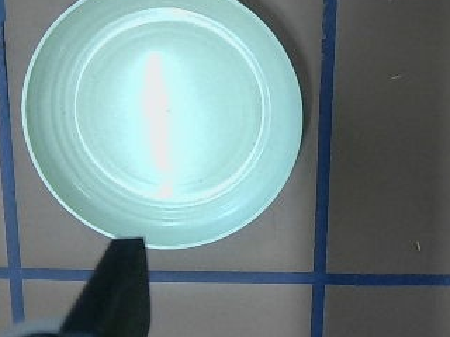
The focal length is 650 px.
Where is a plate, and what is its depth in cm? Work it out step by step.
Pixel: (158, 108)
Edges: (24, 76), (300, 149)
Size in pixels = √((300 − 24)² + (149 − 76)²) = 285 px
Physical size ≈ 20.9 cm
Depth = focal length × physical size ÷ size in pixels = 650 × 20.9 ÷ 285 = 47.7 cm
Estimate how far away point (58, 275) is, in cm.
51.2
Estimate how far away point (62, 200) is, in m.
0.485
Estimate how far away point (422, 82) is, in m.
0.490
